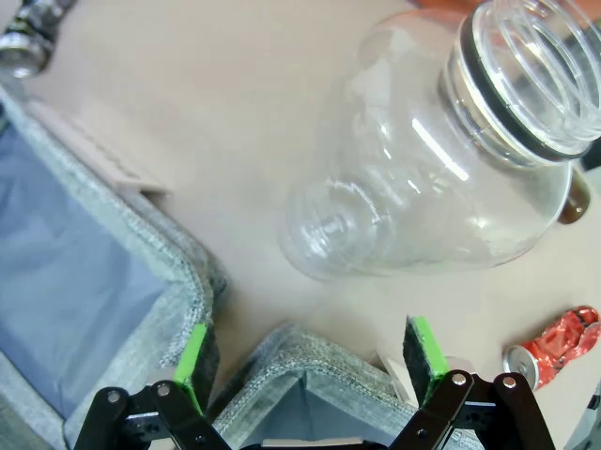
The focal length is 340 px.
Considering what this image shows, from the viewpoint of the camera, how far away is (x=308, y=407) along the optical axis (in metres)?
0.231

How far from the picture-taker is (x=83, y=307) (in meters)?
0.218

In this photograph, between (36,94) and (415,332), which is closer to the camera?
(415,332)

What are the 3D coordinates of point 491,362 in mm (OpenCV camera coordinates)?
(177, 121, 269)

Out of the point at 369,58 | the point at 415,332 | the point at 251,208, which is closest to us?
the point at 415,332

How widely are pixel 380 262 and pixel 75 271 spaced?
0.781ft

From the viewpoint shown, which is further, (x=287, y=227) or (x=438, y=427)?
(x=287, y=227)

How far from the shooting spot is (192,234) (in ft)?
0.812

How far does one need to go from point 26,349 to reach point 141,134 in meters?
0.207

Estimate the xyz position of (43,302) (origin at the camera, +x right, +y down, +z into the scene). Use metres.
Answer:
(-0.204, 0.056, 0.213)

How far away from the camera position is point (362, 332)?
256 millimetres

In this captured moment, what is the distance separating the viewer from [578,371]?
28.4 centimetres

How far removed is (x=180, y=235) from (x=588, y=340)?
14.69 inches

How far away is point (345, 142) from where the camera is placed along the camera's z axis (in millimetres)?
274

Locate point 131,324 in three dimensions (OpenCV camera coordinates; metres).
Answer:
(-0.122, 0.067, 0.221)

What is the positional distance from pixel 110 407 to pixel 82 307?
6.91 inches

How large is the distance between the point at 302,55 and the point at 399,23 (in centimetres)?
12.0

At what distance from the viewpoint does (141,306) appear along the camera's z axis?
22.3cm

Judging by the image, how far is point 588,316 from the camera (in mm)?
252

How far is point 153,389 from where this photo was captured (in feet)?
0.296

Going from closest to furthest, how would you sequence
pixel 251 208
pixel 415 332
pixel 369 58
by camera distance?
pixel 415 332 → pixel 251 208 → pixel 369 58

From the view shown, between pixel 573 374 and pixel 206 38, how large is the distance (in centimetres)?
53.1

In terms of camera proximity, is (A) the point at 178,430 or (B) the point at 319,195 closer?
(A) the point at 178,430
